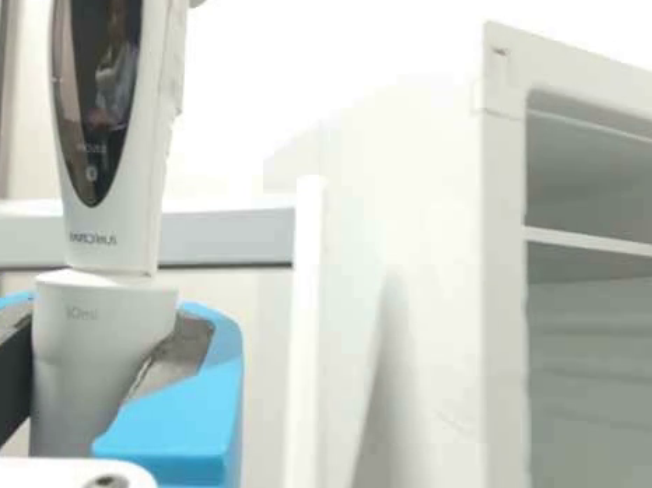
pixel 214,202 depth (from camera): 41.7 cm.
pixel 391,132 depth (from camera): 44.7 cm.
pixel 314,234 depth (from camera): 39.7 cm.
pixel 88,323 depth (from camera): 10.7 cm.
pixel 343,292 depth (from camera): 49.4 cm.
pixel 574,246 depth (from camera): 42.6 cm.
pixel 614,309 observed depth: 60.3 cm.
